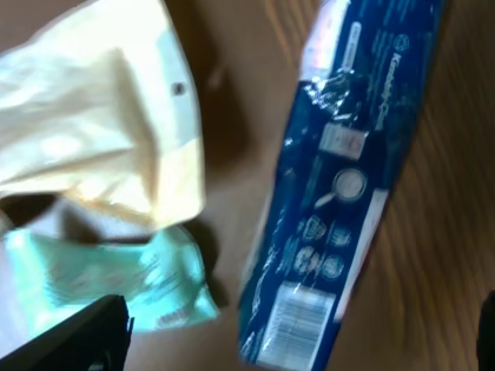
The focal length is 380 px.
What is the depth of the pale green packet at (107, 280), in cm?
23.3
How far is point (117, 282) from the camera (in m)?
0.244
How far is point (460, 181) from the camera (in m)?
0.279
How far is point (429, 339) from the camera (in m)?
0.294
